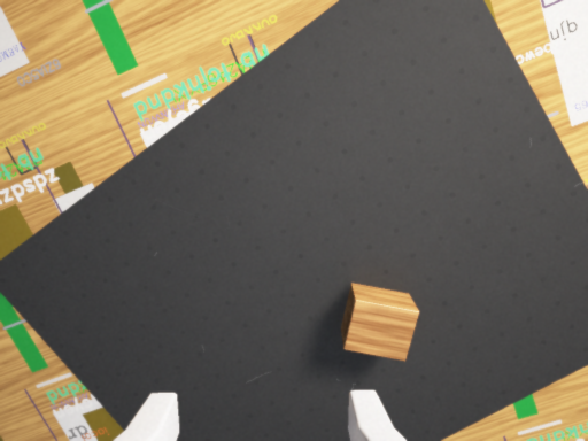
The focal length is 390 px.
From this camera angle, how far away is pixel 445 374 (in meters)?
0.304

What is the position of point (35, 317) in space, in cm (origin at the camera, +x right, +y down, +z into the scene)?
(-20.5, 7.7, 30.9)

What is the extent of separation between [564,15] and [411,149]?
12.2 centimetres

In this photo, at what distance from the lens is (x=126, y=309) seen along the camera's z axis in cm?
30.3

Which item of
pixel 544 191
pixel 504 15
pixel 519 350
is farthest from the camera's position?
pixel 519 350

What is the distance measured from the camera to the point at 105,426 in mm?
331

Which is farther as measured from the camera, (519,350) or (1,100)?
(519,350)

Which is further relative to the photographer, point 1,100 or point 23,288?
point 23,288

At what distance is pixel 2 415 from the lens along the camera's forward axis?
33.3 centimetres

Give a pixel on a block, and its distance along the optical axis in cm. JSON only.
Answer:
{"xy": [378, 322], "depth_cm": 26.3}

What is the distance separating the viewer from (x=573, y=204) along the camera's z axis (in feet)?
0.882

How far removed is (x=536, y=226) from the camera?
0.274 meters

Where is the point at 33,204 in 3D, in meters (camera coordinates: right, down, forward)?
(-0.193, -0.011, 0.289)

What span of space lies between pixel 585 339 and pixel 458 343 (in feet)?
0.303

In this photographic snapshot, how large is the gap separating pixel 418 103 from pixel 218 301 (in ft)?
0.662

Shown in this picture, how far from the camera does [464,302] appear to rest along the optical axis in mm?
289

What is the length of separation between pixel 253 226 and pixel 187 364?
0.418ft

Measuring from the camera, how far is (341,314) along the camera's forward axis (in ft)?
0.971
